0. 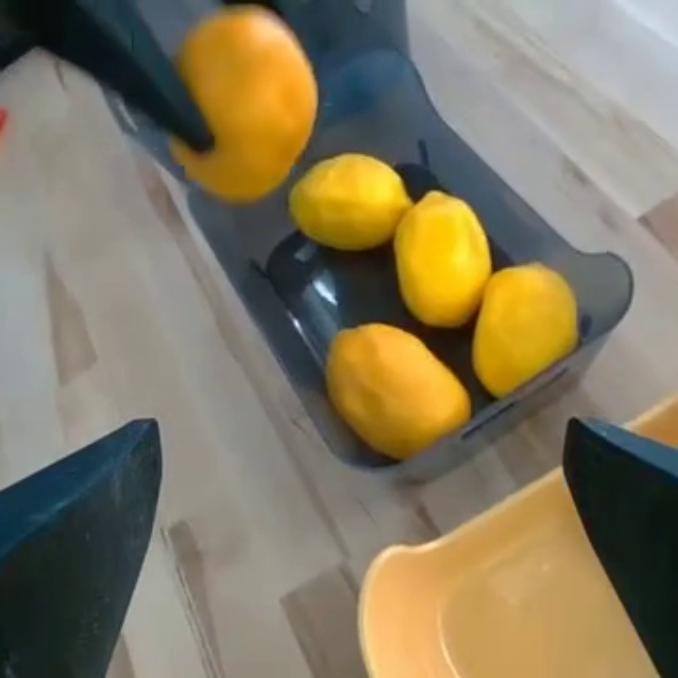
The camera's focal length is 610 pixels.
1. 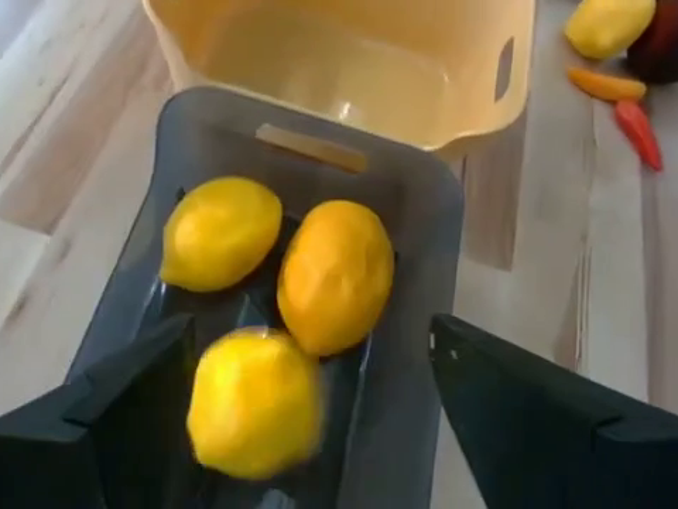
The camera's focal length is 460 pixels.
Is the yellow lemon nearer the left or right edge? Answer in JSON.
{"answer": "left"}
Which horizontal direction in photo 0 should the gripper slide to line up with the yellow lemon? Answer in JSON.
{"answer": "right"}
